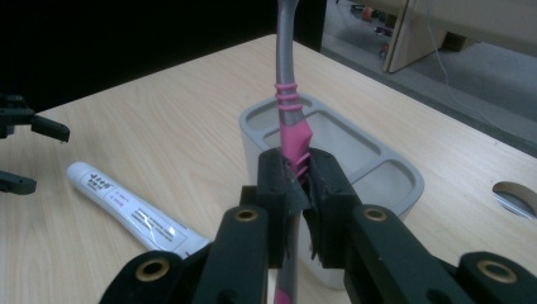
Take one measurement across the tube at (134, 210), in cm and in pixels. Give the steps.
Actual size ~ 3.0 cm
Edge pixels: (125, 226), (141, 199)
Size in pixels = sqrt((141 - 125)**2 + (226 - 199)**2) = 31 px
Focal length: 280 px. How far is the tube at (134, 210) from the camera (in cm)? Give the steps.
Depth = focal length * actual size / size in pixels = 280 * 3.0 / 31 = 27.1 cm
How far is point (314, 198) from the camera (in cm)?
8.6
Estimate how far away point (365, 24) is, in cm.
209.3
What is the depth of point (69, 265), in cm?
26.9
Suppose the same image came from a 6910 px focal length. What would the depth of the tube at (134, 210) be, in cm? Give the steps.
Depth = focal length * actual size / size in pixels = 6910 * 3.0 / 31 = 668.7 cm
